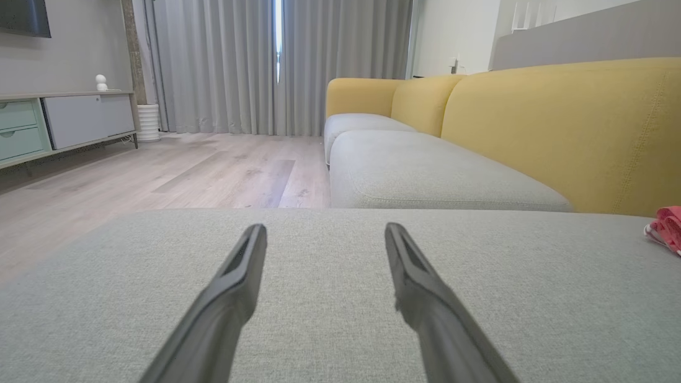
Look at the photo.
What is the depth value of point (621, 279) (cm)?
About 32.1 cm.
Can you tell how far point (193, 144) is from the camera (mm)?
It's 2968 mm away.
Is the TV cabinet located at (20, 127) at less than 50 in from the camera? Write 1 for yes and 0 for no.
0
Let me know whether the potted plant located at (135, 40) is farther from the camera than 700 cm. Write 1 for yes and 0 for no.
0
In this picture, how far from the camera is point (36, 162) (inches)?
I'd say 78.4 in.
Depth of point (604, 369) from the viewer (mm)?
Approximately 216 mm.
